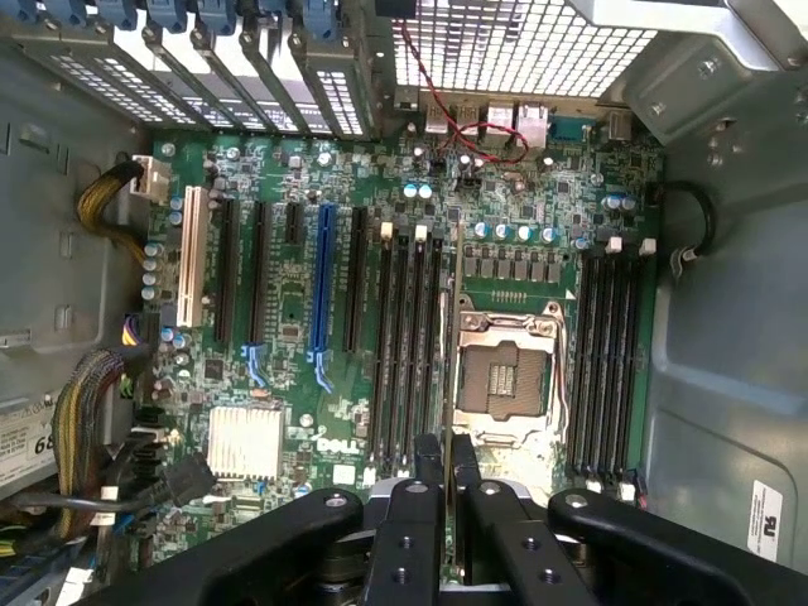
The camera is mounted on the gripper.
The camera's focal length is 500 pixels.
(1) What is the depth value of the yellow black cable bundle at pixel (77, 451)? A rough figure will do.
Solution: It's about 24 centimeters away.
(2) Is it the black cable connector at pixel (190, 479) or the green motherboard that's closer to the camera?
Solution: Going with the black cable connector.
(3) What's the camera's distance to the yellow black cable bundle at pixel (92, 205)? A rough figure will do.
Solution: About 25 centimeters.
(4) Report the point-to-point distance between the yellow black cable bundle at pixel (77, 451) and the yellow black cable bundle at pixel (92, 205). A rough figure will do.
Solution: It's about 12 centimeters.
